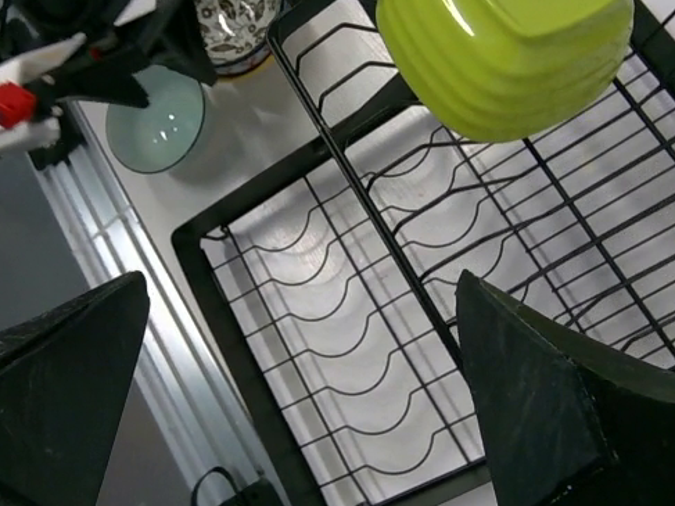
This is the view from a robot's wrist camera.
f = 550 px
How far away does pixel column 469, row 89 sit from the point where this was shot in cm? 21.9
Pixel column 294, row 332 is how far from pixel column 229, row 361 in cm? 6.4
distance pixel column 327, row 449 and pixel column 451, row 246
(Unit: cm) 20.1
Camera distance of pixel column 614, row 251 in cm? 41.9
How far from pixel column 469, row 89 is pixel column 614, row 251 in cm? 26.2
depth from camera for pixel column 294, row 332
(Unit: cm) 48.7
